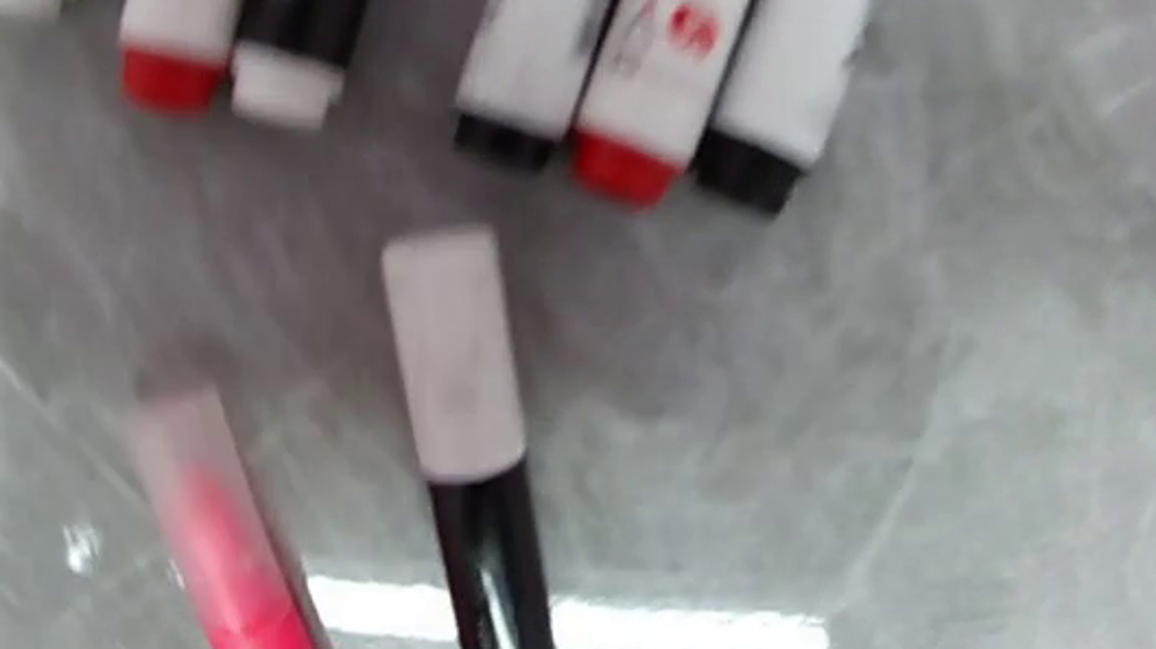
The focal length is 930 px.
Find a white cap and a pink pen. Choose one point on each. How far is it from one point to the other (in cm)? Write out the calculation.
White cap: pixel (449, 350), depth ≈ 12.2 cm
Pink pen: pixel (237, 547), depth ≈ 12.3 cm
Gap in the image plane ≈ 4.3 cm
Depth gap = 12.3 - 12.2 = 0.1 cm
Distance = √(gap in the image plane² + depth gap²) = √(4.3² + 0.1²) = 4.3 cm
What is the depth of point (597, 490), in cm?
13.7
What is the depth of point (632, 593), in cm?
14.1
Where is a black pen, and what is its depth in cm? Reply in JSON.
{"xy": [499, 591], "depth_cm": 12.4}
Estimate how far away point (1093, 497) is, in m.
0.150
